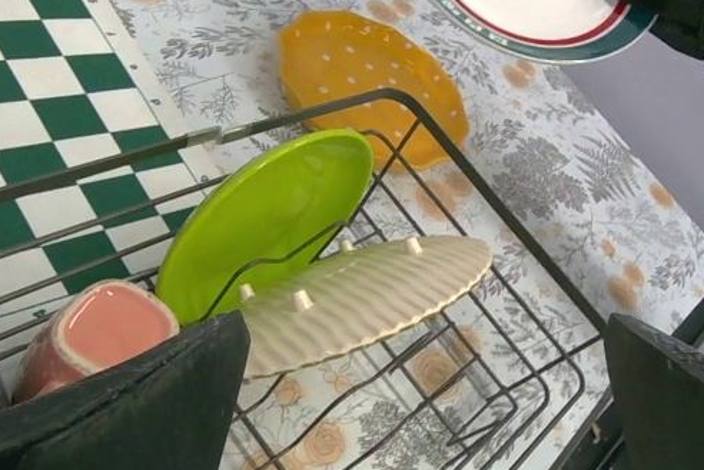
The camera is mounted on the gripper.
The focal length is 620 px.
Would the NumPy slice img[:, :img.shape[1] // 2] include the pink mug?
Yes

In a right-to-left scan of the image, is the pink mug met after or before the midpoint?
After

